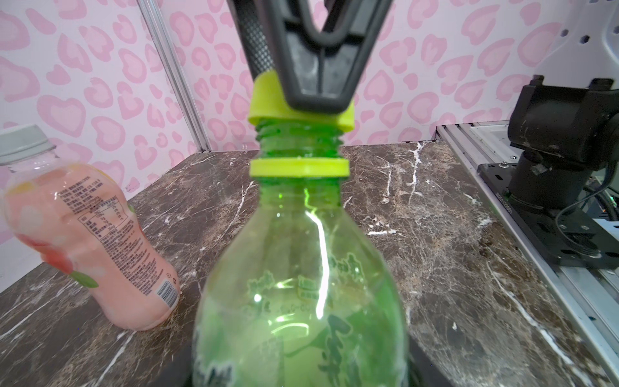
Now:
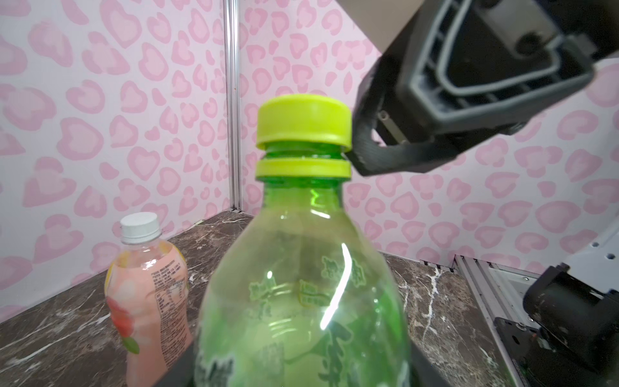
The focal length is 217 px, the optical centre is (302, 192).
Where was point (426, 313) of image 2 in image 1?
[410, 182]
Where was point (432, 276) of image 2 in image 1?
[415, 150]
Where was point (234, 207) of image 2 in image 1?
[202, 150]
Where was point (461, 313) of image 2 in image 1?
[445, 172]
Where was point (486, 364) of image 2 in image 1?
[471, 205]
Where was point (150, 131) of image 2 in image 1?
[53, 73]
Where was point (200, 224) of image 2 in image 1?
[167, 173]
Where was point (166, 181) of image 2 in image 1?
[105, 133]
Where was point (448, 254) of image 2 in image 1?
[430, 128]
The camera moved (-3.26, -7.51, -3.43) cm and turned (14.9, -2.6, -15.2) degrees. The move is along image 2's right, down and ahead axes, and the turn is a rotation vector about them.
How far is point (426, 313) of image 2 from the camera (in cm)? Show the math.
In image 1: (410, 182)
Lens distortion: small, but non-square pixels can throw off triangulation
Estimated depth ~ 40.1 cm
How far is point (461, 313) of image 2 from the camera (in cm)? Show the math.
In image 1: (445, 172)
Lens distortion: small, but non-square pixels can throw off triangulation
Estimated depth ~ 40.7 cm
